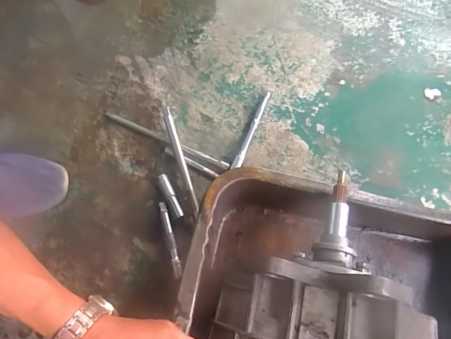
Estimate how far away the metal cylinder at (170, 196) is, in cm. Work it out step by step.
Opposite edges: (159, 174), (179, 218)
Physical size ≈ 8.0 cm
Size in the image = √((179 − 159)² + (218 − 174)²) = 48 px
Focal length ≈ 330 px
Depth = focal length × physical size / size in the image = 330 × 8.0 / 48 = 55.0 cm
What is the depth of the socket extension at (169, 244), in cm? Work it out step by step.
Opposite edges: (161, 201), (179, 278)
Physical size ≈ 12.5 cm
Size in the image = √((179 − 161)² + (278 − 201)²) = 79 px
Depth = focal length × physical size / size in the image = 330 × 12.5 / 79 = 52.2 cm
